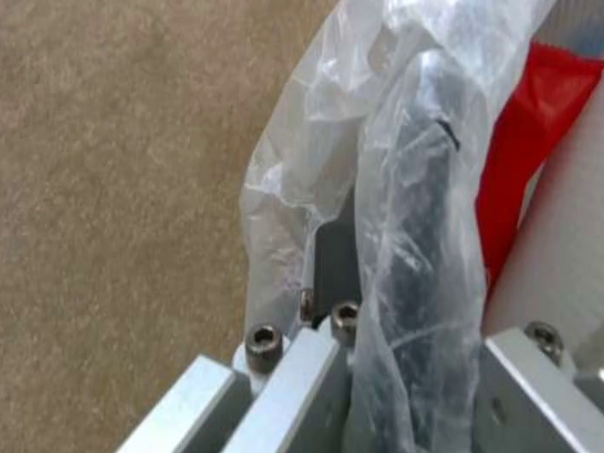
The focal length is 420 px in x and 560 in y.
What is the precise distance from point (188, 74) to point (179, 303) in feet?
0.735

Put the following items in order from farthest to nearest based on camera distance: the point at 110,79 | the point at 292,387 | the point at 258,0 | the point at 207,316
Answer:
the point at 258,0 → the point at 110,79 → the point at 207,316 → the point at 292,387

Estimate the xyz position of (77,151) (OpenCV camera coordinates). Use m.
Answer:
(-0.227, -0.058, 0.442)

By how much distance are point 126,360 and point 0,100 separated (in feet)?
0.812

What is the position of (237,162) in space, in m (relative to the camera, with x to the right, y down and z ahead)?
(-0.073, -0.055, 0.484)

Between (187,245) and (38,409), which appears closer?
(38,409)

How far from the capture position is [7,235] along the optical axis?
395 mm

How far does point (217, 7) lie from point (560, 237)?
21.06 inches

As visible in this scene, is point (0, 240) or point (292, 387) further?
point (0, 240)

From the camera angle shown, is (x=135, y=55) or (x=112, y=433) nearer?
(x=112, y=433)

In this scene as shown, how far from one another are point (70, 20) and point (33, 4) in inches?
1.58

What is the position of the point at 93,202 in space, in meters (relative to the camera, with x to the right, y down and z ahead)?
(-0.202, -0.018, 0.424)

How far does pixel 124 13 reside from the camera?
529 millimetres

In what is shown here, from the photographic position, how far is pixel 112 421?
362 millimetres

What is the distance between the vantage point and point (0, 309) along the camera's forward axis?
37.1cm

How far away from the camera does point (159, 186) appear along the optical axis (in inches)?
17.60

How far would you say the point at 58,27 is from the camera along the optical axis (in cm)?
49.6

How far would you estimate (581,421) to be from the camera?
67 mm

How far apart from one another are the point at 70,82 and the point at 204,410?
19.00 inches

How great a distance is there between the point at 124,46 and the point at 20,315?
0.258m

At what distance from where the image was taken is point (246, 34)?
57.3 cm

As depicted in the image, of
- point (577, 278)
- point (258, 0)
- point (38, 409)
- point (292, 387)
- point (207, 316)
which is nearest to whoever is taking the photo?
point (292, 387)

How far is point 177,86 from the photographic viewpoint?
50.7 cm
